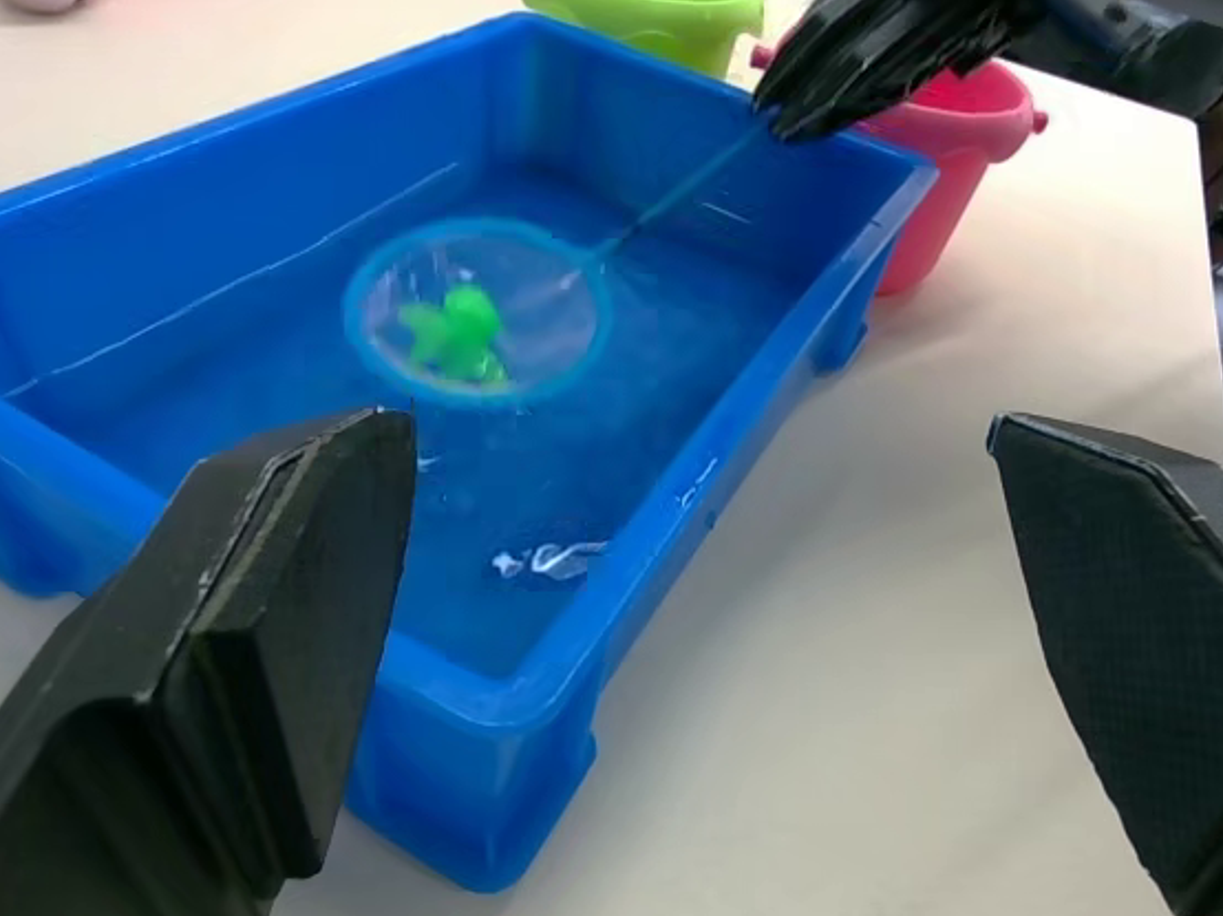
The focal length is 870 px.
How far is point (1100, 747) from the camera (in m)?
0.078
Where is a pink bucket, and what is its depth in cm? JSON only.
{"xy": [970, 122], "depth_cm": 29.9}
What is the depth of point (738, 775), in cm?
21.0
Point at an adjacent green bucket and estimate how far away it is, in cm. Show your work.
Pixel: (681, 9)
Opposite edges: (552, 16), (760, 16)
Size in the image = 760 - 552 = 208 px
True size ~ 9.0 cm
Distance = focal length * true size / size in the image = 870 * 9.0 / 208 = 37.6 cm
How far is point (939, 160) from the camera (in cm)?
31.1
